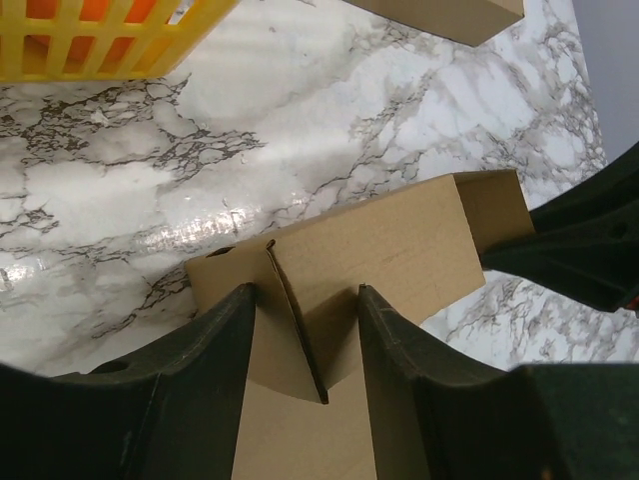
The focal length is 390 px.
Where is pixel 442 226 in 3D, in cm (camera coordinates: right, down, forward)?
(5.6, -0.8, 18.1)

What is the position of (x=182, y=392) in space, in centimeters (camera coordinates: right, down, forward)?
(-2.7, 2.8, 7.4)

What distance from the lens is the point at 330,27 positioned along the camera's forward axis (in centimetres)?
29.1

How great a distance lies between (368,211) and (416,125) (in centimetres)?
20.8

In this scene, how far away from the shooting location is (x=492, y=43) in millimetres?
419

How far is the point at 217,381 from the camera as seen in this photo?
97mm

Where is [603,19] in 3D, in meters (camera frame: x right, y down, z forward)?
(0.407, -0.325, 0.560)

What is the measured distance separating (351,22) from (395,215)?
0.213 meters

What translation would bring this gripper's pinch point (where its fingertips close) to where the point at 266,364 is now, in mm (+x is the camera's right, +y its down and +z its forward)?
(-18, 32, 17)

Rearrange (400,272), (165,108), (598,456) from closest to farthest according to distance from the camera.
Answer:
(598,456) → (400,272) → (165,108)

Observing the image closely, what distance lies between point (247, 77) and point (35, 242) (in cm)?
15.2

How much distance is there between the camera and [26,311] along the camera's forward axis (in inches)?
6.81

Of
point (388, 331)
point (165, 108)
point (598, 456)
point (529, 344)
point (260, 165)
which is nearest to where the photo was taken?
point (598, 456)

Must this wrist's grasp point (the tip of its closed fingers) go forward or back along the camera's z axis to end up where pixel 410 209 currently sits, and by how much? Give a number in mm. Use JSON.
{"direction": "forward", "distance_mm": 21}

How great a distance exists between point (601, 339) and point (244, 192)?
505mm

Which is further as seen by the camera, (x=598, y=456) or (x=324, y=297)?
(x=324, y=297)

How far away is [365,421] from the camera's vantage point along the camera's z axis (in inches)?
10.66

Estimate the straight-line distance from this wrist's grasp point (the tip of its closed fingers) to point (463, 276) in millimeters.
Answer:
83

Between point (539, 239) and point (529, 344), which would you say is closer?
point (539, 239)

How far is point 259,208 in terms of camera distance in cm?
24.3

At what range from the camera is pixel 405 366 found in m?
0.074

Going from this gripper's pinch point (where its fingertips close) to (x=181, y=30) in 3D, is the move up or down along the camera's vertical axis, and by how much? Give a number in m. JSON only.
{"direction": "up", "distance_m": 0.106}

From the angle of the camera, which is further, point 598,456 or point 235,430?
point 235,430

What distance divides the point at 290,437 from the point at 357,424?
53 millimetres

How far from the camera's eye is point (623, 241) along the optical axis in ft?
0.634

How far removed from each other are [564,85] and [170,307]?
557mm

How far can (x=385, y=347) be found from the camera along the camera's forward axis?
0.290 ft
